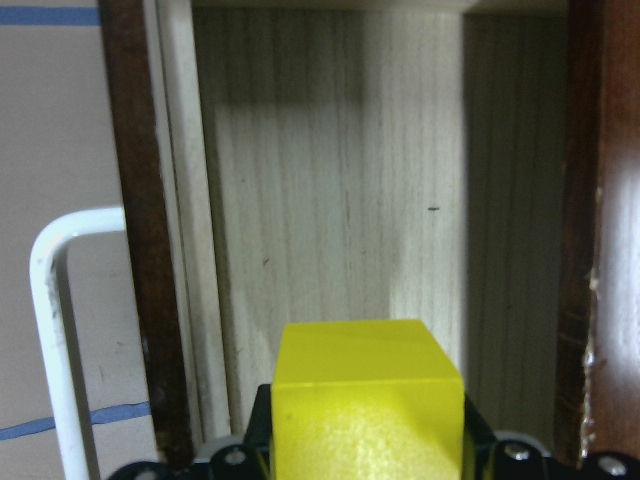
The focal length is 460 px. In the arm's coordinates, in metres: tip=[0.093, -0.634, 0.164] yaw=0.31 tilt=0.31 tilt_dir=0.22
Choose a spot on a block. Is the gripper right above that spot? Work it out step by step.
Block: at (367, 394)
Where the gripper would land: (358, 408)
Error right in the picture ≈ -0.010 m
Error up in the picture ≈ 0.021 m
Picture right, in the arm's axes = (cos(yaw), sin(yaw)) = (cos(0.31), sin(0.31)) = (0.952, 0.305)
Picture up, in the arm's axes = (-sin(yaw), cos(yaw)) = (-0.305, 0.952)
Move = error right × picture right + error up × picture up = -0.010 × (0.952, 0.305) + 0.021 × (-0.305, 0.952) = (-0.016, 0.017) m
New position = tip + move = (0.093, -0.634) + (-0.016, 0.017) = (0.077, -0.617) m
Length of the move = √((-0.016)² + 0.017²) = 0.023 m
Lined up (within 0.02 m)? 0.023 ≥ 0.02, so no
